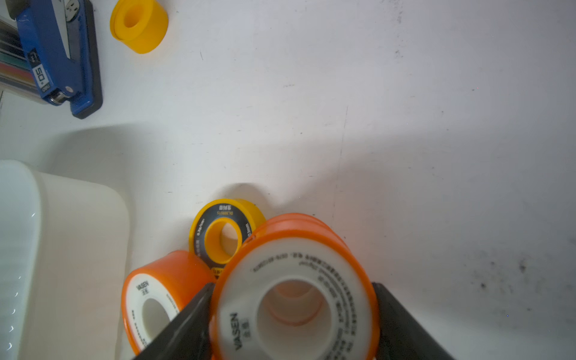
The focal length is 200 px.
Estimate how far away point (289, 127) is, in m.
0.16
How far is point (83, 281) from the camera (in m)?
0.14
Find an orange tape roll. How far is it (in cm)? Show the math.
Pixel: (163, 285)
Endpoints: (123, 323), (195, 256)
Apparent size = sqrt((195 - 123)^2 + (323 - 256)^2) = 98 px
Actual size ≈ 6.4 cm
Distance = focal length * actual size / apparent size = 200 * 6.4 / 98 = 13.1 cm
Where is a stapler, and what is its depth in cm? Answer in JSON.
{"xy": [63, 63], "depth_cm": 20.3}
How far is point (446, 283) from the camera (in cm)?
11.9
